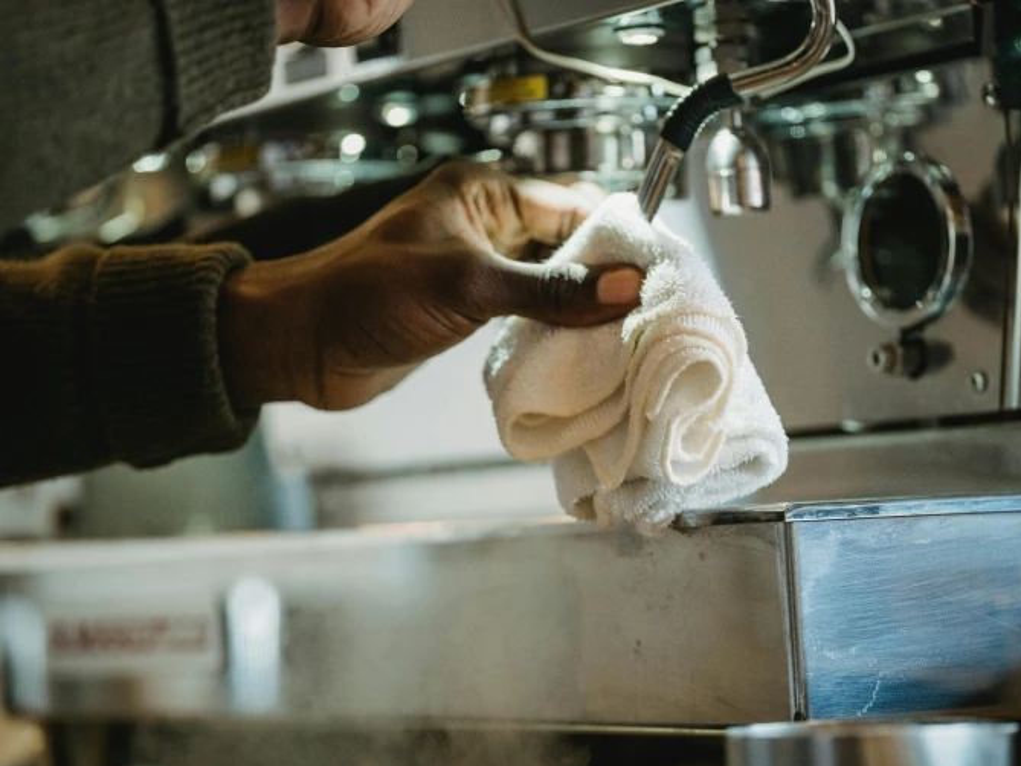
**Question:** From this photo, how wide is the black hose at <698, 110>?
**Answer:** 15 mm

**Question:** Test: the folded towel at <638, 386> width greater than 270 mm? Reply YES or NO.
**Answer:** NO

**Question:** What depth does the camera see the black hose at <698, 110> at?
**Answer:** 1007 mm

